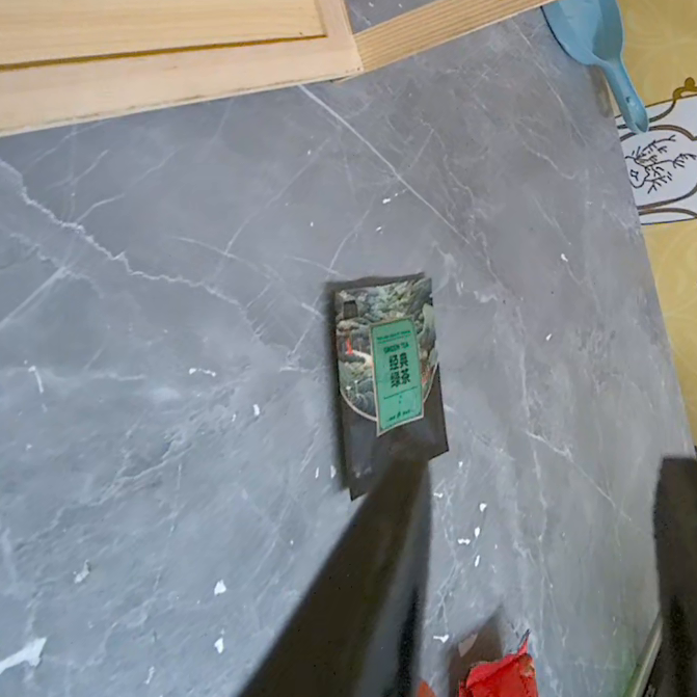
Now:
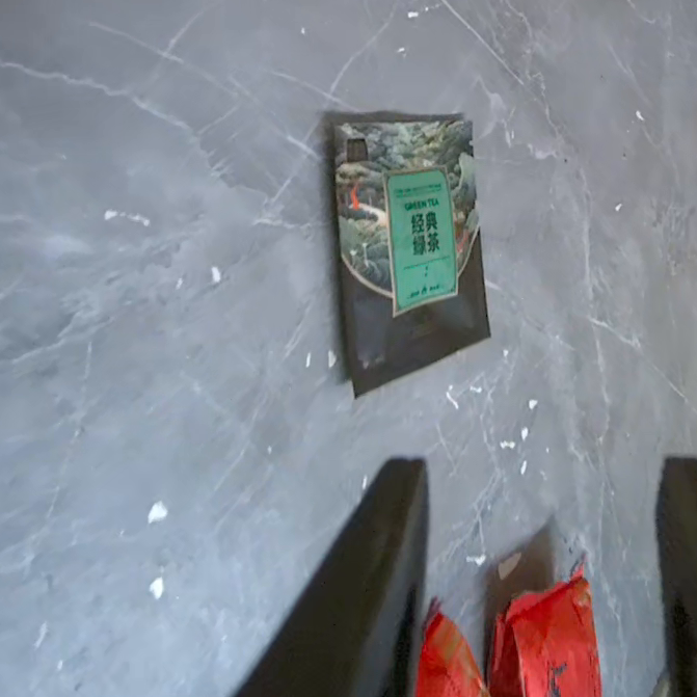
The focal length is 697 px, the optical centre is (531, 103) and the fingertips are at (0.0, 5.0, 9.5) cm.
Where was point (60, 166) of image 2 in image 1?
[164, 339]
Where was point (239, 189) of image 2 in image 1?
[271, 345]
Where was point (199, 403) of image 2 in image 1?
[246, 507]
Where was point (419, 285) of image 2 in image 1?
[395, 410]
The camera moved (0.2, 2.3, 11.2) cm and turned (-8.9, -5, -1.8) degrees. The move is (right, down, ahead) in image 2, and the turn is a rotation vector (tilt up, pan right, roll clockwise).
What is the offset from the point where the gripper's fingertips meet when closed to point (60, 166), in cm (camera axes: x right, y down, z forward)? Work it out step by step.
Same point in image 1: (164, 339)
Lens distortion: small
Corrected for the turn = (164, 339) rotated by (8.9, 5, 1.8) degrees = (245, 207)
Parallax in x = 245 - 60 = 185 px
Pixels from centre = 245 - 531 = -286 px
Depth = (focal length * move right - pixels from centre * move ahead) / parallax = (697 * 0.2 - (-286) * 11.2) / 185 = (139.4 - (-3203.2)) / 185 = 3342.6 / 185 = 18.1 cm
Right of the camera = (x - centre x) * depth / focal length = (60 - 531) * 18.1 / 697 = -12.2 cm
Down from the camera = (y - centre y) * depth / focal length = (166 - 103) * 18.1 / 697 = 1.6 cm
Offset = (right, down, depth) - fingertips = (-12.2, 1.6, 18.1) - (0.0, 5.0, 9.5) = (-12.2, -3.4, 8.6) cm
If I closed now, would that point be between the fingertips? no
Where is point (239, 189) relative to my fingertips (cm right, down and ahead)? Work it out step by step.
Same point in image 1: (271, 345)
Lens distortion: small
Corrected for the turn = (271, 345) rotated by (8.9, 5, 1.8) degrees = (342, 217)
Parallax in x = 342 - 239 = 103 px
Pixels from centre = 342 - 531 = -189 px
Depth = (focal length * move right - pixels from centre * move ahead) / parallax = (697 * 0.2 - (-189) * 11.2) / 103 = (139.4 - (-2116.8)) / 103 = 2256.2 / 103 = 21.9 cm
Right of the camera: about -9.2 cm
Down from the camera: about 2.5 cm
Offset = (right, down, depth) - fingertips = (-9.2, 2.5, 21.9) - (0.0, 5.0, 9.5) = (-9.2, -2.5, 12.4) cm
If I closed now, would that point be between the fingertips? no
